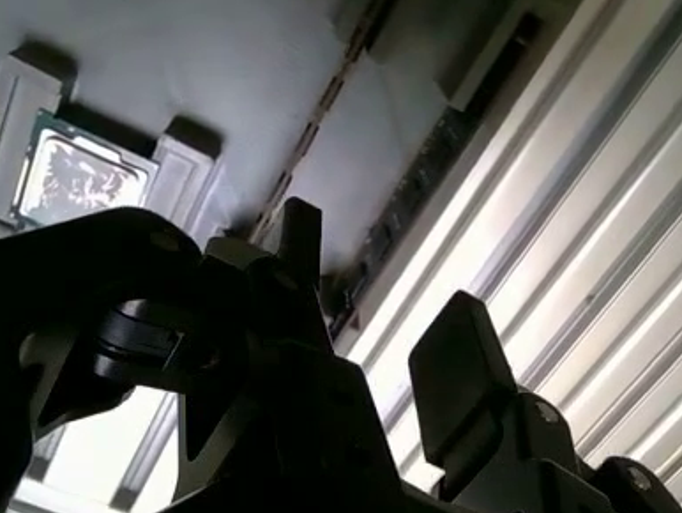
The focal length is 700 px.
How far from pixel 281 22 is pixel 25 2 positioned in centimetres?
7.2

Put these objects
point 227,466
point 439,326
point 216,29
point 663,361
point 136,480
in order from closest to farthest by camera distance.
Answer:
point 227,466 < point 439,326 < point 216,29 < point 663,361 < point 136,480

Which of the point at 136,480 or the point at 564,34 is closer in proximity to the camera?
the point at 564,34

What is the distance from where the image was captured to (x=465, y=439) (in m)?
0.125

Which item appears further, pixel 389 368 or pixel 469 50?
pixel 389 368

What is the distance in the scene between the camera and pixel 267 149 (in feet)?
0.727

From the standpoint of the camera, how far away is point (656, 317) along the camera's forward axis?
10.14 inches

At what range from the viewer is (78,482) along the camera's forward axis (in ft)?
0.967

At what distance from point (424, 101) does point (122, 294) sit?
0.466ft

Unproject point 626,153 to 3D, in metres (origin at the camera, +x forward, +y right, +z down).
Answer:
(0.230, 0.093, -0.034)

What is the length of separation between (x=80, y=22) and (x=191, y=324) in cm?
13.7

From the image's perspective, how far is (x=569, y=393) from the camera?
0.273 meters

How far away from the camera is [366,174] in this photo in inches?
8.88

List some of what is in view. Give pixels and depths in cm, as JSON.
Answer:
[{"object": "ram", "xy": [417, 202], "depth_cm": 21.1}]

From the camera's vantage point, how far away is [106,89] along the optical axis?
0.213 m

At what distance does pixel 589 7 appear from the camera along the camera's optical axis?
21.0cm

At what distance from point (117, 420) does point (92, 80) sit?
137 millimetres

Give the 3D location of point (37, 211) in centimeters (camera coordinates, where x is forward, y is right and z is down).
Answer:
(21.8, -9.4, -1.4)
